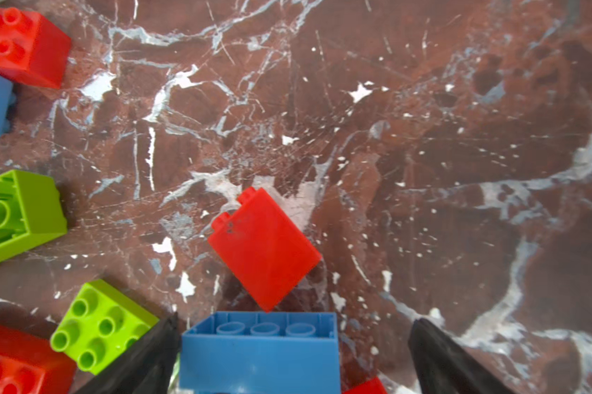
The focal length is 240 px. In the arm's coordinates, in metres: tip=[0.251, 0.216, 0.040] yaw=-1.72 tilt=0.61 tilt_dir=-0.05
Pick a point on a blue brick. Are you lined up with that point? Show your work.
Blue brick: at (260, 353)
Going straight down, the gripper lands at: (288, 329)
Error right in the picture ≈ -0.009 m
Error up in the picture ≈ -0.004 m
Picture right, in the arm's axes = (cos(yaw), sin(yaw)) = (cos(-1.72), sin(-1.72)) = (-0.149, -0.989)
Picture up, in the arm's axes = (-sin(yaw), cos(yaw)) = (0.989, -0.149)
Move = error right × picture right + error up × picture up = -0.009 × (-0.149, -0.989) + (-0.004) × (0.989, -0.149) = (-0.003, 0.009) m
Target = tip + move = (0.251, 0.216) + (-0.003, 0.009) = (0.248, 0.225) m
Distance to move = √((-0.003)² + 0.009²) = 0.009 m
Lined up (within 0.02 m)? 0.009 < 0.02, so yes
